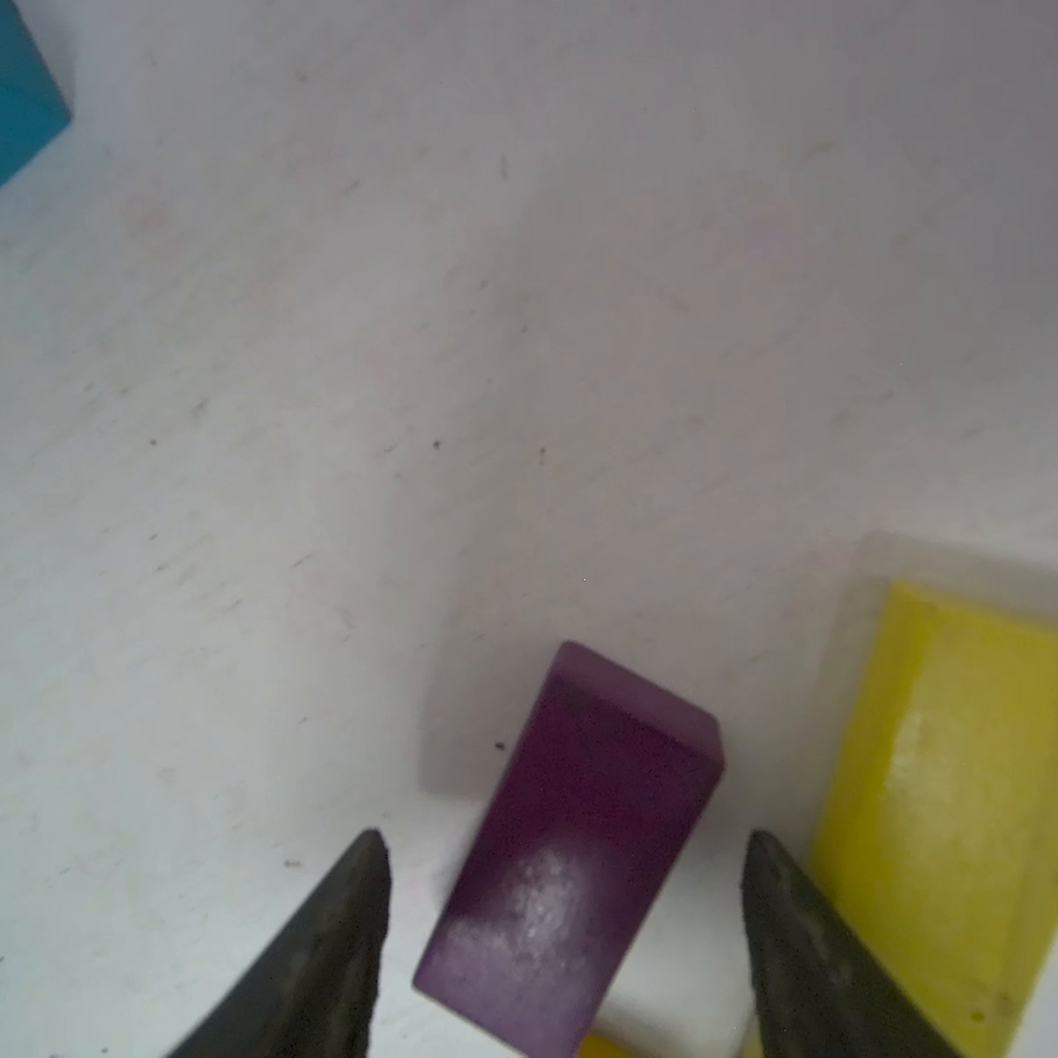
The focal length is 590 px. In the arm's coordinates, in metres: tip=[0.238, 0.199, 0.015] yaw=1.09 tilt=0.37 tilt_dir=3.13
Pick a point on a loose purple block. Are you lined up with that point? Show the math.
Loose purple block: at (582, 787)
Spot straight below the gripper: (557, 863)
Offset right in the picture ~ 0.005 m
Offset up in the picture ~ 0.015 m
Picture right, in the arm's axes = (cos(yaw), sin(yaw)) = (cos(1.09), sin(1.09)) = (0.462, 0.887)
Picture up, in the arm's axes = (-sin(yaw), cos(yaw)) = (-0.887, 0.462)
Move = offset right * picture right + offset up * picture up = 0.005 * (0.462, 0.887) + 0.015 * (-0.887, 0.462) = (-0.011, 0.011) m
New position = tip + move = (0.238, 0.199) + (-0.011, 0.011) = (0.227, 0.210) m
Length of the move = sqrt((-0.011)**2 + 0.011**2) = 0.016 m
Lined up (within 0.02 m)? 0.016 < 0.02, so yes
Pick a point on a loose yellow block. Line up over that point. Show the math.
Loose yellow block: at (986, 806)
Spot straight below the gripper: (557, 863)
Offset right in the picture ~ 0.060 m
Offset up in the picture ~ 0.018 m
Picture right, in the arm's axes = (cos(yaw), sin(yaw)) = (cos(1.09), sin(1.09)) = (0.462, 0.887)
Picture up, in the arm's axes = (-sin(yaw), cos(yaw)) = (-0.887, 0.462)
Move = offset right * picture right + offset up * picture up = 0.060 * (0.462, 0.887) + 0.018 * (-0.887, 0.462) = (0.012, 0.062) m
New position = tip + move = (0.238, 0.199) + (0.012, 0.062) = (0.250, 0.261) m
Length of the move = sqrt(0.012**2 + 0.062**2) = 0.063 m
Lined up before moving (within 0.02 m)? 0.063 >= 0.02, so no
